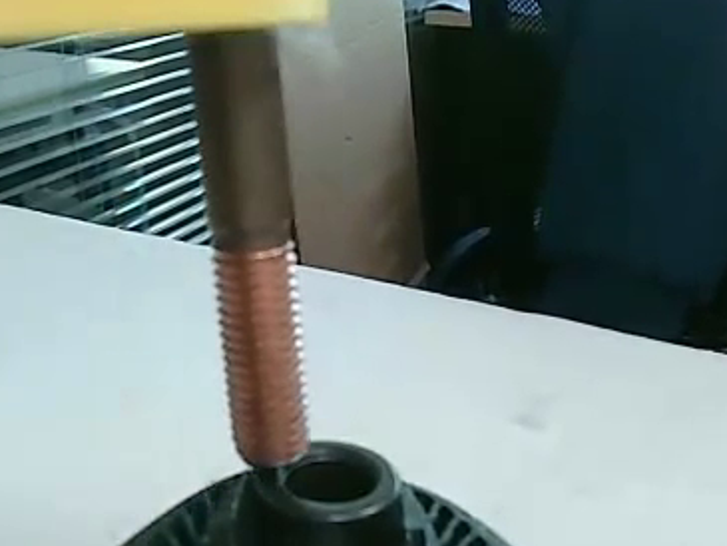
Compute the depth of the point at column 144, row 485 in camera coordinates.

34.6cm.

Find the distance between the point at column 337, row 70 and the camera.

147.4cm.

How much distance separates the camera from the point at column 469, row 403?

39.8cm.

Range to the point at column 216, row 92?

9.6cm.

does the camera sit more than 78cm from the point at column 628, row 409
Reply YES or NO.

NO.

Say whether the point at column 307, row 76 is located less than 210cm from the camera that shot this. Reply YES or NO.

YES.

